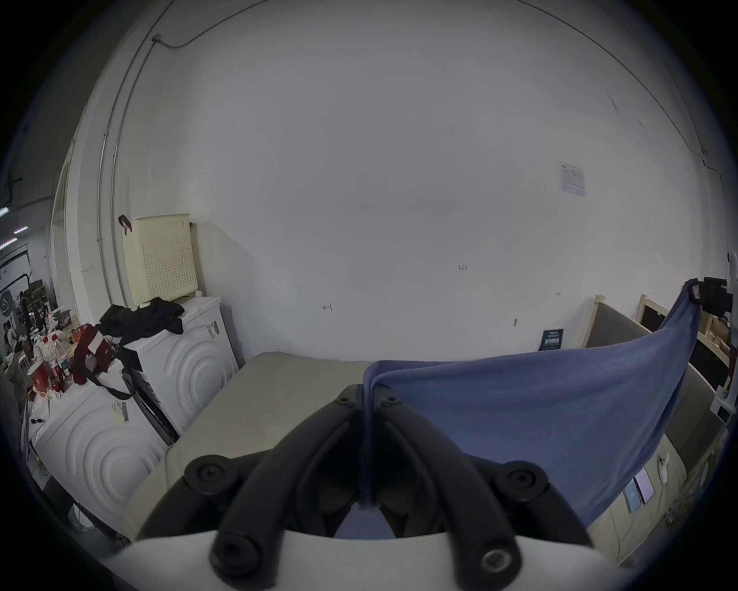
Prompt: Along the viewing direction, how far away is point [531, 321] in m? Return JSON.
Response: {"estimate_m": 0.968}

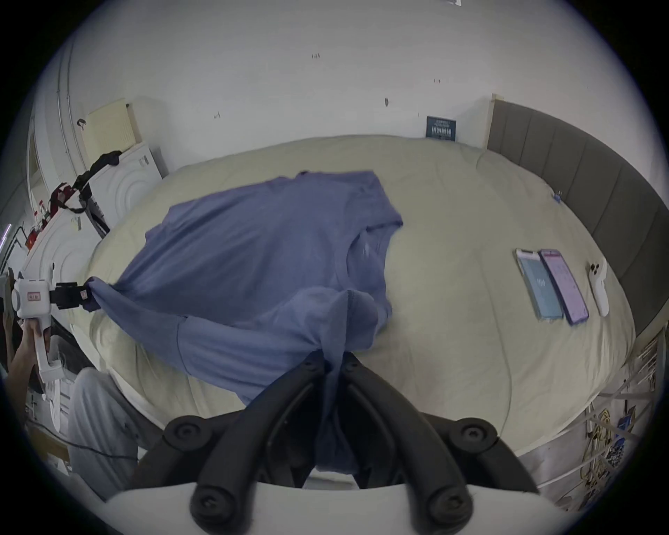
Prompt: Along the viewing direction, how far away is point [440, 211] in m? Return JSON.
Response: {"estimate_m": 0.342}

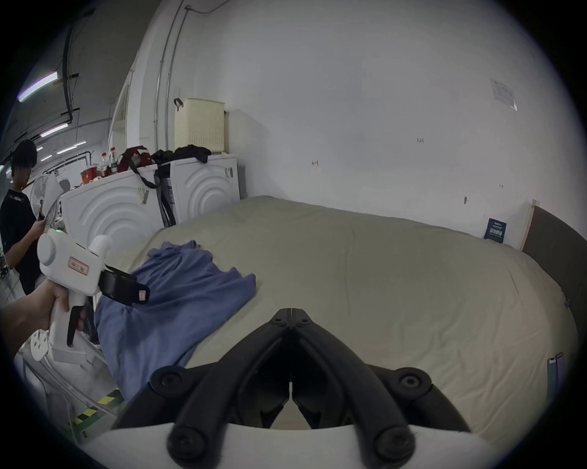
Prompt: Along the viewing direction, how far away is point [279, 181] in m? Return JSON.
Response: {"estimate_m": 1.249}

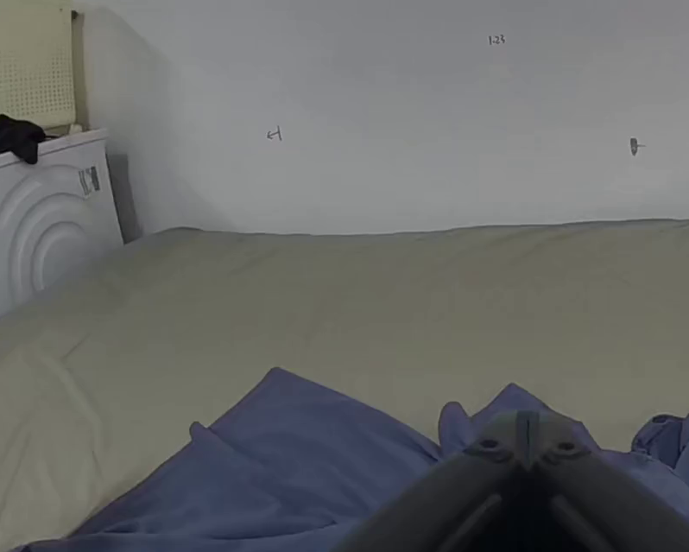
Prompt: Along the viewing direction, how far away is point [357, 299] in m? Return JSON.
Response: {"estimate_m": 0.871}

